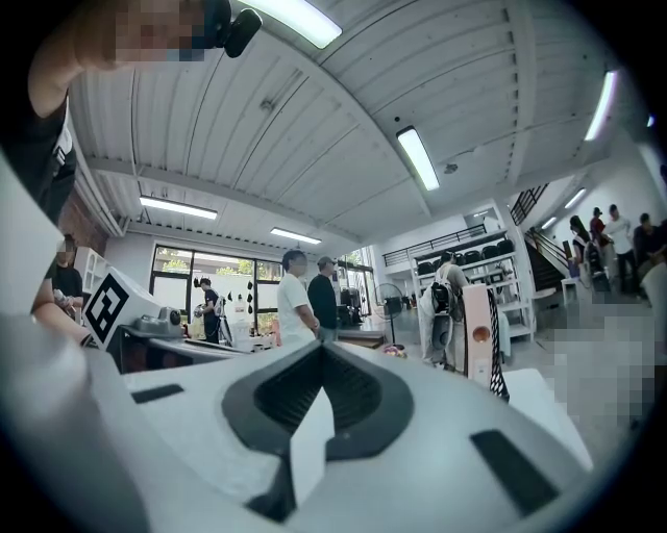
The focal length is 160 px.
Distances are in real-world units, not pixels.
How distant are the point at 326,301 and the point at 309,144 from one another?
1901 mm

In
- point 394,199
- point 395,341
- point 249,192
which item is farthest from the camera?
point 395,341

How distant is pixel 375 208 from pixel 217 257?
3.863 metres

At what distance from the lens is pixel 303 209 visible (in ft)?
9.364

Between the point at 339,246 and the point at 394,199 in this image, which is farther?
the point at 339,246

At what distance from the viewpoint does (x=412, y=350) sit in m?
2.588

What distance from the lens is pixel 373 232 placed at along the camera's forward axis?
4042 millimetres

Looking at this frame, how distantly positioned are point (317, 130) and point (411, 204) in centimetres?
235.4

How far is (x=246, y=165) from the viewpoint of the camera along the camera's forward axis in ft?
5.539

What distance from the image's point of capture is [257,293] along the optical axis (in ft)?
13.325

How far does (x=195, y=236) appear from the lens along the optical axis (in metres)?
2.949

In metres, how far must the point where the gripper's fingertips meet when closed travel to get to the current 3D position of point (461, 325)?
1.982

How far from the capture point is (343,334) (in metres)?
4.153

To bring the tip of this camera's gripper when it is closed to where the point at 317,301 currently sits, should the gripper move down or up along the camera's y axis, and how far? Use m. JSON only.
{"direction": "down", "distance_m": 0.384}

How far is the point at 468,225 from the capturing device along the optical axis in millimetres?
5319

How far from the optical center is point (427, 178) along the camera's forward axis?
1.672 metres

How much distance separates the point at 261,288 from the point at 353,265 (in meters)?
3.394

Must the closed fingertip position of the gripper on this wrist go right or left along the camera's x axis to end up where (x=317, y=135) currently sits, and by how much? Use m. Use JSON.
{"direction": "left", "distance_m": 0.073}

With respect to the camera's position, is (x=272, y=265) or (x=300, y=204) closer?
(x=300, y=204)

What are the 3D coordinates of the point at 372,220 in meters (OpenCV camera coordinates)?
(1.086, -1.046, 3.404)

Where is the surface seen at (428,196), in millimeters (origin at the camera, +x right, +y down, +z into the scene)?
(2009, -1352, 2564)

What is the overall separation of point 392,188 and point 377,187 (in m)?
0.268

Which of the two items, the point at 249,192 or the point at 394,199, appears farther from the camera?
the point at 394,199

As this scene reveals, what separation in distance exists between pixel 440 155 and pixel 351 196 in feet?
4.977

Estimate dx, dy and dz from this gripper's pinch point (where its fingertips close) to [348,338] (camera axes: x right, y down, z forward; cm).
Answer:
(63.8, 186.4, 379.2)

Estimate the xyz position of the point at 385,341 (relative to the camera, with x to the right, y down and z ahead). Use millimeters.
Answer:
(1440, 1810, 3402)

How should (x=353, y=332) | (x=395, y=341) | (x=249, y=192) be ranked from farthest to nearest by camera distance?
(x=353, y=332) → (x=395, y=341) → (x=249, y=192)
